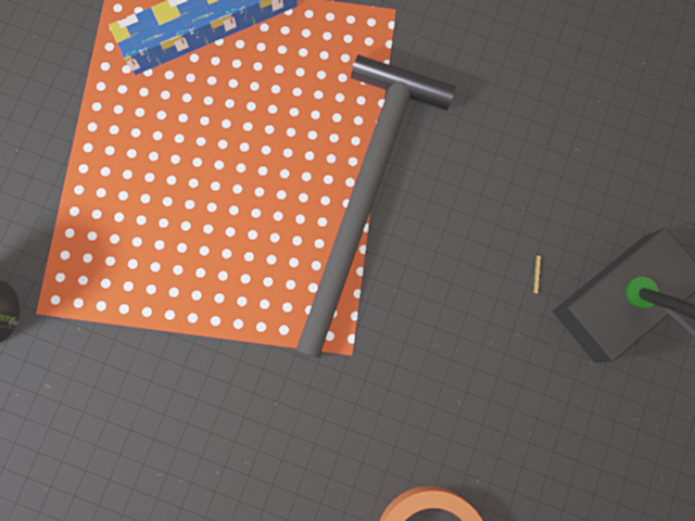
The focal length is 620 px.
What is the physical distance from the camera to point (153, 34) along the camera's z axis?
0.639 metres

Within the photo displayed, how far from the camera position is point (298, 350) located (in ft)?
1.982

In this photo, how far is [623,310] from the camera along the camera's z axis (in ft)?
1.947

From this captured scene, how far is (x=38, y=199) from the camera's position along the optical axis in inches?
25.41

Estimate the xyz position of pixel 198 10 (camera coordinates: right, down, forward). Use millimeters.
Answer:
(-156, -261, 645)

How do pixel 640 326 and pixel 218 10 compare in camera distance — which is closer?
pixel 640 326

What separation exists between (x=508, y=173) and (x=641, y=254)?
0.156 m

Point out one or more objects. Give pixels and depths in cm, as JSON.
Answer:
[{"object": "hammer", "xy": [366, 183], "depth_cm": 63.0}]

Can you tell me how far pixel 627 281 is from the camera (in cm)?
59.8

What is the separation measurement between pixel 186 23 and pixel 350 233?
10.97 inches

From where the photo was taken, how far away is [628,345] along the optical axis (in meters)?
0.588

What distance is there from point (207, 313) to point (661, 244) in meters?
0.456

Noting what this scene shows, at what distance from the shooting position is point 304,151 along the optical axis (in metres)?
0.661

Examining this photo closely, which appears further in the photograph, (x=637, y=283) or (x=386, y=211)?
(x=386, y=211)

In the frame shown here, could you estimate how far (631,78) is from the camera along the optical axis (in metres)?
0.686

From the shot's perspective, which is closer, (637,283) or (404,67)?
(637,283)

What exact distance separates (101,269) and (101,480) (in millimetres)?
207

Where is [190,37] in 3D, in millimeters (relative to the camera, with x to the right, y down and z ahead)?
(-165, -235, 651)
